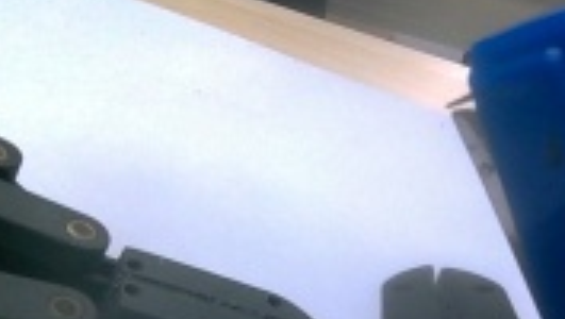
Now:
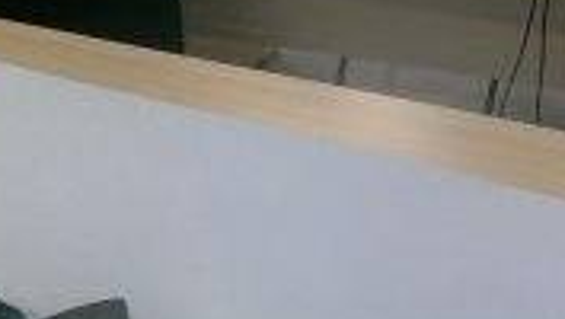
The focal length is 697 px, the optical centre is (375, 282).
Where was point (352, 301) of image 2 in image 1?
out of view
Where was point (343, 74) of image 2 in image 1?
hidden
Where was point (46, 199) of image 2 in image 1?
[372, 245]
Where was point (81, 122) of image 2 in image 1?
[376, 137]
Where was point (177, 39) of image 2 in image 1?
[318, 16]
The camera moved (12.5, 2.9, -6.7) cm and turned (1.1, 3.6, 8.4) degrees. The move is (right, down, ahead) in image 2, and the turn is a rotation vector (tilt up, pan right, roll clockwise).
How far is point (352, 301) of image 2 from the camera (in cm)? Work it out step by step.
Match in image 1: out of view, so can't triangulate
Depth ≈ 24.2 cm
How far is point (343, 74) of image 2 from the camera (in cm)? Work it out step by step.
Match in image 1: hidden, so can't triangulate
Depth ≈ 181.5 cm
